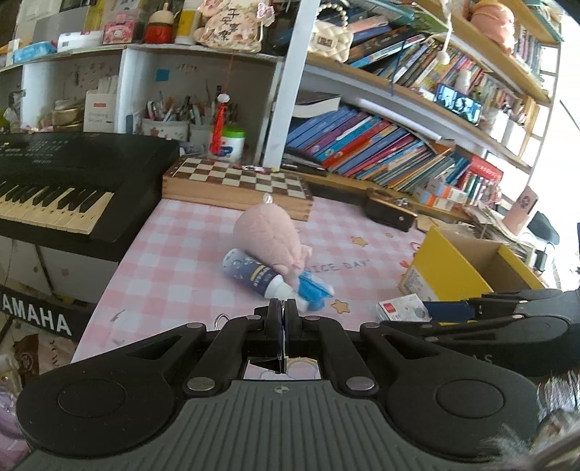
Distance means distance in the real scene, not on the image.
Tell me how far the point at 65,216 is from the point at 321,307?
16.58 inches

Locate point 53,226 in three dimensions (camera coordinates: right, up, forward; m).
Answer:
(-0.354, 0.024, 0.314)

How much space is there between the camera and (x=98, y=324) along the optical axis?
0.232 m

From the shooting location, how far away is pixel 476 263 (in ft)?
1.392

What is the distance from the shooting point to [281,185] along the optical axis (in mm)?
542

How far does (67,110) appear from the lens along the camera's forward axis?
57.4 centimetres

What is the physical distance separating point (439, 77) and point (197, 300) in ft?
2.717

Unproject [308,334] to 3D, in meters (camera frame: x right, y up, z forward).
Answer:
(0.011, -0.036, 0.099)

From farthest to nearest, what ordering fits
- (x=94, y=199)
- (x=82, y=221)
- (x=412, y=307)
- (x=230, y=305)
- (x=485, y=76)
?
(x=485, y=76) → (x=94, y=199) → (x=82, y=221) → (x=230, y=305) → (x=412, y=307)

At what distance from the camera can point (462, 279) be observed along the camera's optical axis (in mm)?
289

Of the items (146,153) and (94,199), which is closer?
(94,199)

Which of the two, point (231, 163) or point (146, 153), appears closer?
point (146, 153)

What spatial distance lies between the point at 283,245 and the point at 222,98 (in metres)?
0.401

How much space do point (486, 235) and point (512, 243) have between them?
0.098 m

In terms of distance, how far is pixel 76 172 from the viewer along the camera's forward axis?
418 mm

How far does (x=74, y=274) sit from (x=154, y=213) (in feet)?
2.390

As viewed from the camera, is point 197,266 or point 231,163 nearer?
point 197,266

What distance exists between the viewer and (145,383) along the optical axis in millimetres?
56

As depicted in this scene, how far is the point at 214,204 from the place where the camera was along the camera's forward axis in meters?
0.496

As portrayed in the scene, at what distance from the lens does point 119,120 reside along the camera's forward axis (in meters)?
0.575

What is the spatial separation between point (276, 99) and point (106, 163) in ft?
1.269

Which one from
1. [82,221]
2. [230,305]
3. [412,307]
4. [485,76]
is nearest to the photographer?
[412,307]

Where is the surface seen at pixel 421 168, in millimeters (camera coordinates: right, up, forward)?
(435, 224, 732)
